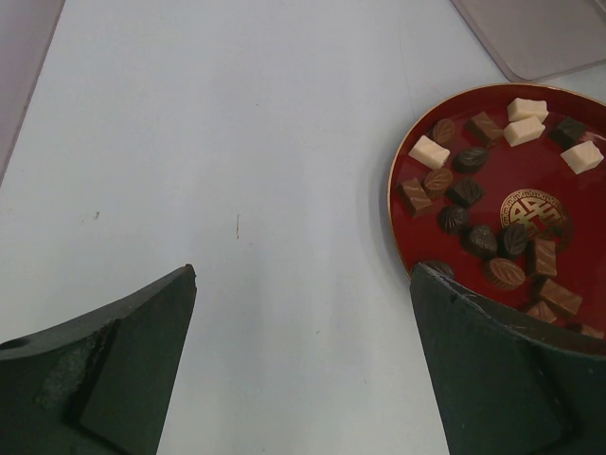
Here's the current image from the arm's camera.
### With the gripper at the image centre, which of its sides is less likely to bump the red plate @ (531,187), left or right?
left

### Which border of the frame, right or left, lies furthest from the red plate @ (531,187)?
left

